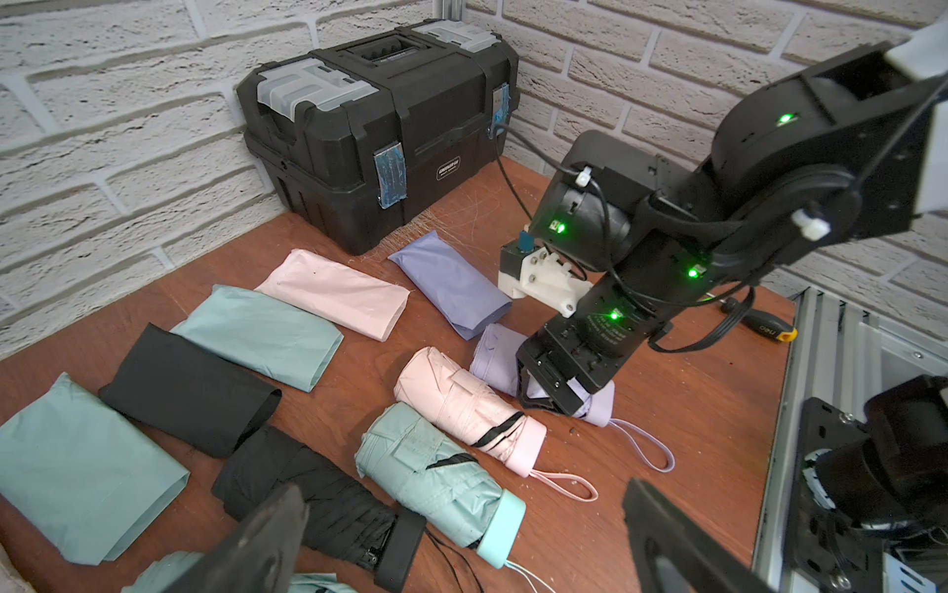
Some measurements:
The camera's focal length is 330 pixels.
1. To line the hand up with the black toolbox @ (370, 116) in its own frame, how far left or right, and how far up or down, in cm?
Left 11.1 cm, up 9.7 cm
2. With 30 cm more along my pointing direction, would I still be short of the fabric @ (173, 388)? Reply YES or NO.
NO
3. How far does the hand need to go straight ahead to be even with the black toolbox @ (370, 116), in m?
0.372 m
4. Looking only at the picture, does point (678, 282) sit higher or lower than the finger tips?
Higher
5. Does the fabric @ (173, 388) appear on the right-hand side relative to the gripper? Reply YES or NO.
NO
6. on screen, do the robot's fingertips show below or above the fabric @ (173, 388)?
Below
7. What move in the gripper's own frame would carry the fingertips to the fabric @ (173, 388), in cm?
Left 29.0 cm, down 12.8 cm, forward 19.7 cm
